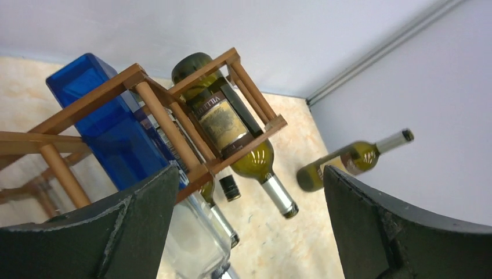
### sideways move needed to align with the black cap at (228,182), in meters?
Left by 0.042 m.

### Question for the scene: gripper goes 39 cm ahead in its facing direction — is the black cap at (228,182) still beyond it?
Nope.

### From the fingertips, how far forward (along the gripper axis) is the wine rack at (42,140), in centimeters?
6.3 cm.

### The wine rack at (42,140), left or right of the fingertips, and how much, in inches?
Left by 7.5 in.

